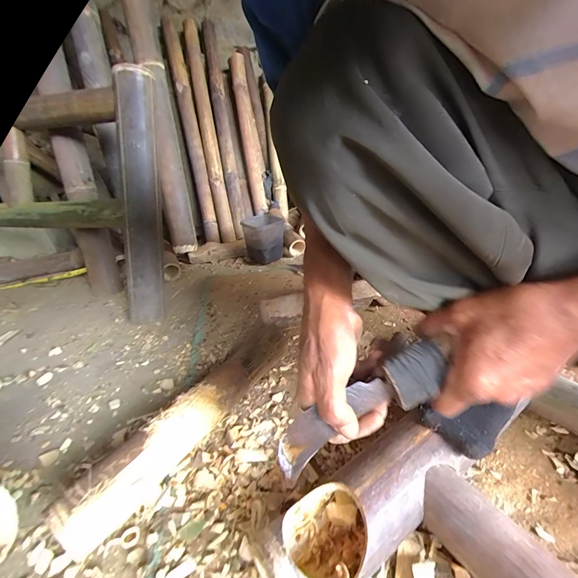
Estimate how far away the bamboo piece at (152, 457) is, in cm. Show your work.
Opposite edges: (57, 540), (285, 336)
Actual size ≈ 42.8 cm
Size in pixels = sqrt((285 - 57)^2 + (540 - 336)^2) = 306 px
Focal length ≈ 290 px
Depth = focal length * actual size / size in pixels = 290 * 42.8 / 306 = 40.6 cm
